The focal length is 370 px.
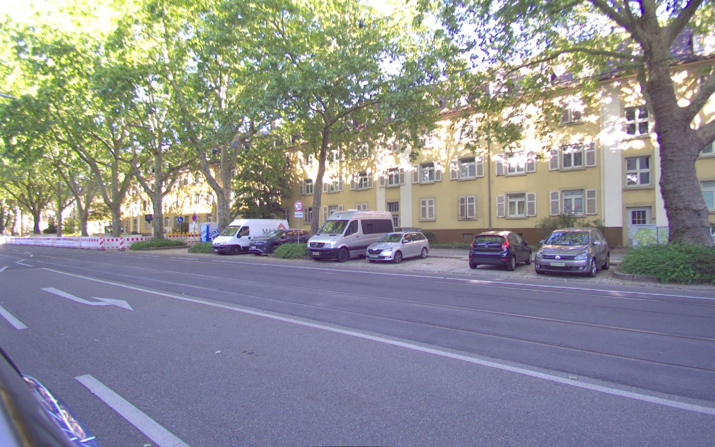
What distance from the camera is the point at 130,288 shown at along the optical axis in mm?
9930

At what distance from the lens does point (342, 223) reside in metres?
21.3

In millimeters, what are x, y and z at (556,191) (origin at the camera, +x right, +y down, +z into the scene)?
(13400, -1963, 24379)

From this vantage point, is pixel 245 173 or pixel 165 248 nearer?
pixel 165 248

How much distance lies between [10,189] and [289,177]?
57.4 m

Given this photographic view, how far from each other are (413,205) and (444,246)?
6496 millimetres

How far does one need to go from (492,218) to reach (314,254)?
49.1 ft

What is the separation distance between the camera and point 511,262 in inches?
549

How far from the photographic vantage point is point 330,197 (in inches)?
1453

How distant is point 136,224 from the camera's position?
2547 inches

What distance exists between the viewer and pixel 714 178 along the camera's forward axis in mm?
19738

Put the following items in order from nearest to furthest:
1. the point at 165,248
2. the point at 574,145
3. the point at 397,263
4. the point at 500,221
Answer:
the point at 397,263 < the point at 574,145 < the point at 500,221 < the point at 165,248

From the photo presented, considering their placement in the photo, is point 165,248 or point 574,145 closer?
point 574,145

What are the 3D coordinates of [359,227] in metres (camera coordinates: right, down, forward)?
(0.40, 0.28, 19.42)

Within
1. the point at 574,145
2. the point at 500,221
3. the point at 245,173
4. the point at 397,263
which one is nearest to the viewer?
the point at 397,263

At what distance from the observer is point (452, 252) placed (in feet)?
74.7

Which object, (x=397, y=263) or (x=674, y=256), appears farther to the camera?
(x=397, y=263)

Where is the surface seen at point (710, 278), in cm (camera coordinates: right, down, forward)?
(973, 149, 1008)

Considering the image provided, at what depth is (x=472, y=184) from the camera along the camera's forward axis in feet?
91.6

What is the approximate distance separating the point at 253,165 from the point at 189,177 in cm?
2167

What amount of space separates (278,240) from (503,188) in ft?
52.9

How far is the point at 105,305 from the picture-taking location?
7530mm

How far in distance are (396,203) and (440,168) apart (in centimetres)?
481
